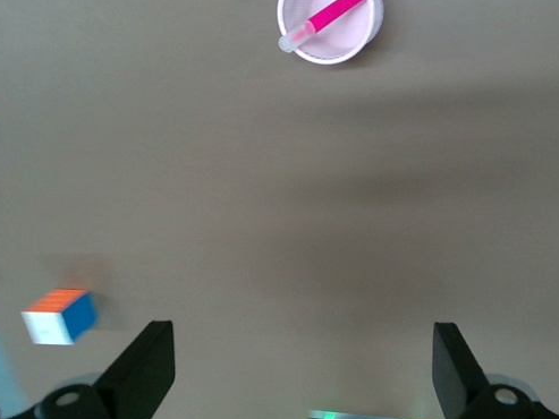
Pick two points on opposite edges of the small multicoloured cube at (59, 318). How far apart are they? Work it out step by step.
Actual size ≈ 8.5 cm
Edge pixels: (59, 289), (59, 344)
Size in the image = 344 - 289 = 55 px
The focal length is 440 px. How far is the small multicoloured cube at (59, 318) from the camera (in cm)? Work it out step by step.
Distance from the camera = focal length × actual size / size in the image = 440 × 8.5 / 55 = 68.0 cm
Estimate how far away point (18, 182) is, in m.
0.649
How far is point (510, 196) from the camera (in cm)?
51.4
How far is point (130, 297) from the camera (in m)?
0.684
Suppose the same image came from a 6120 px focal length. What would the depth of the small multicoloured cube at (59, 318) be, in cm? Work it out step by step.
Distance from the camera = focal length × actual size / size in the image = 6120 × 8.5 / 55 = 945.8 cm
